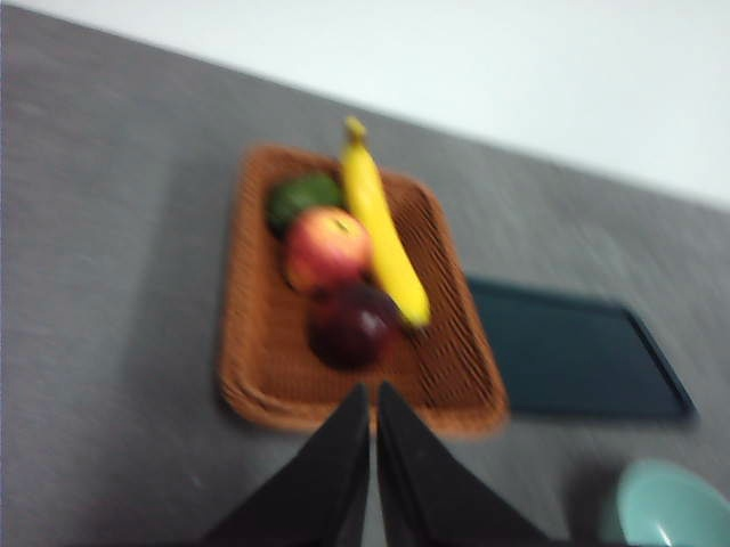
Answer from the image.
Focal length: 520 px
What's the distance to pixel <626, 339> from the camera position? about 58.0 centimetres
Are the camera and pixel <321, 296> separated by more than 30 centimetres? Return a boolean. true
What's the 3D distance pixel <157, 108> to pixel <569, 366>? about 50.9 centimetres
